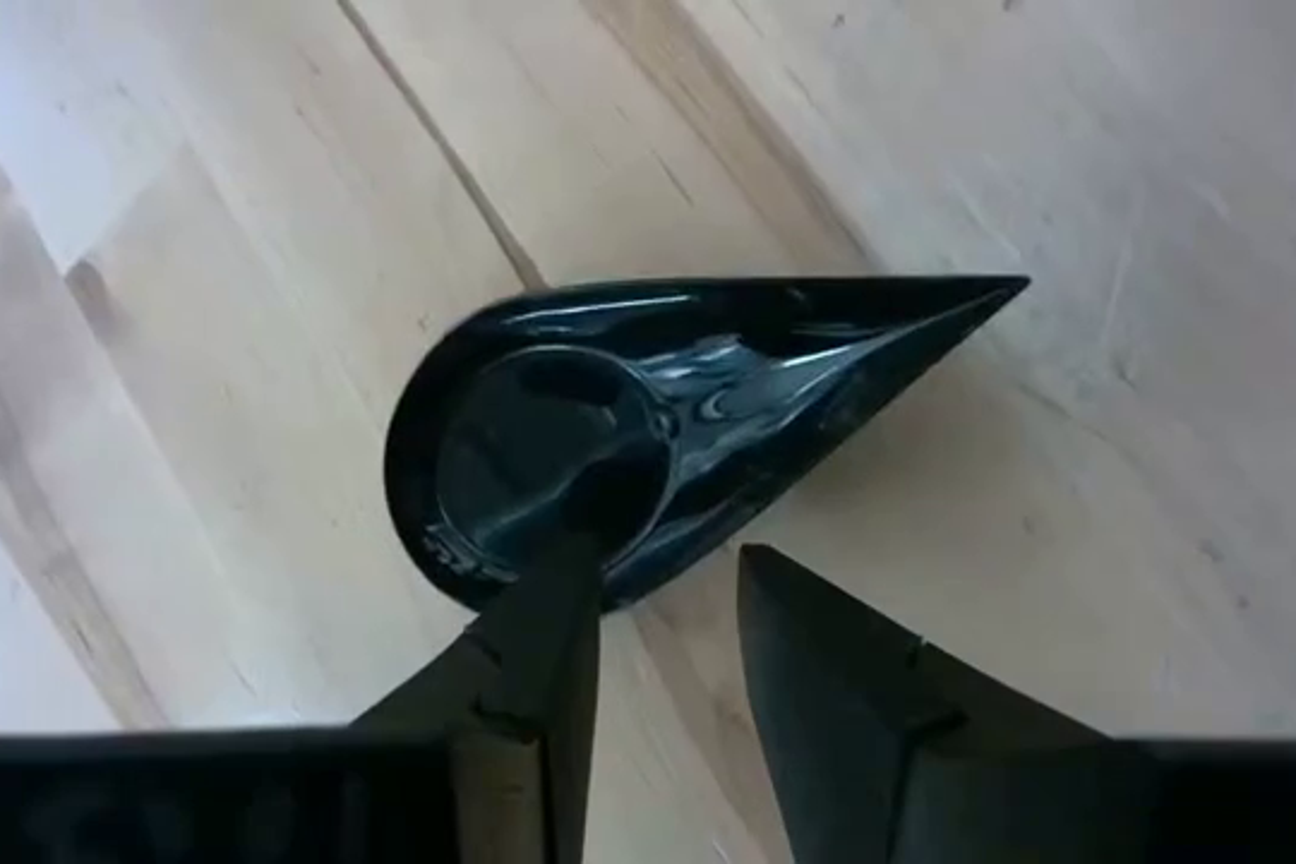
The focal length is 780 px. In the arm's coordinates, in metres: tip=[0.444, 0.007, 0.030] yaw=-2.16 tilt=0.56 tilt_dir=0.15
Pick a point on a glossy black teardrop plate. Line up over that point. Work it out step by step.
Glossy black teardrop plate: at (646, 409)
Going straight down, the gripper lands at: (676, 574)
Error right in the image: about -0.003 m
Error up in the image: about 0.024 m
Image right, in the arm's axes = (cos(yaw), sin(yaw)) = (cos(-2.16), sin(-2.16)) = (-0.556, -0.831)
Image up, in the arm's axes = (-sin(yaw), cos(yaw)) = (0.831, -0.556)
Move = error right * image right + error up * image up = -0.003 * (-0.556, -0.831) + 0.024 * (0.831, -0.556) = (0.022, -0.011) m
Target = tip + move = (0.444, 0.007) + (0.022, -0.011) = (0.466, -0.004) m
Distance to move = sqrt(0.022^2 + (-0.011)^2) = 0.025 m
Lined up before moving (within 0.02 m)? 0.025 >= 0.02, so no
